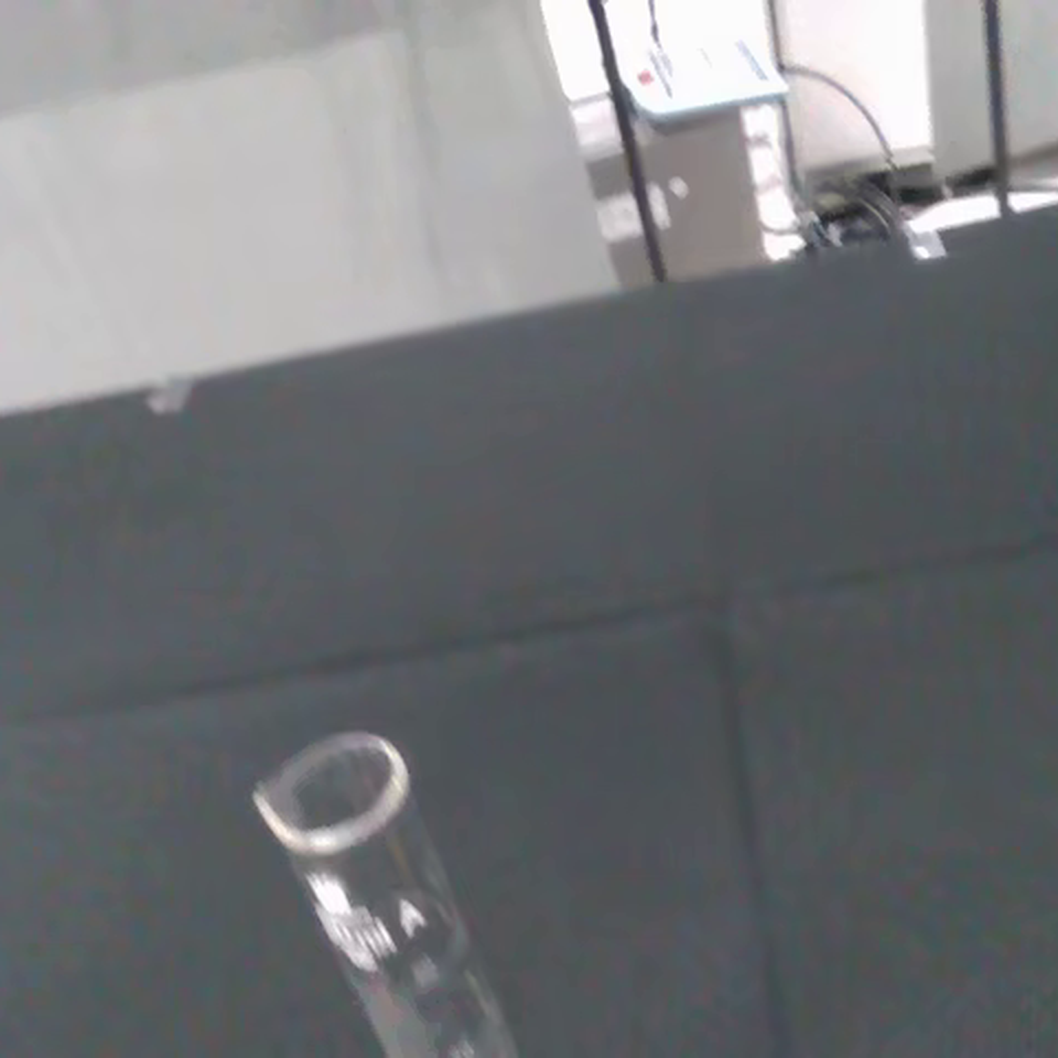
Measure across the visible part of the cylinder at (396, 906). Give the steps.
Actual size ≈ 2.6 cm
Opposite edges: (326, 934), (451, 885)
Apparent size = sqrt((451 - 326)^2 + (934 - 885)^2) = 134 px
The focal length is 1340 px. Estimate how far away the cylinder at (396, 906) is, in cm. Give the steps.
Distance = focal length * actual size / apparent size = 1340 * 2.6 / 134 = 26.0 cm
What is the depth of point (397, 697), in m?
0.598
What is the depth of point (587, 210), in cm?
197.9
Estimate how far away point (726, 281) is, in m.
0.866
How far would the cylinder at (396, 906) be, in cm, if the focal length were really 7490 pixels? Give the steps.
Distance = focal length * actual size / apparent size = 7490 * 2.6 / 134 = 145.3 cm
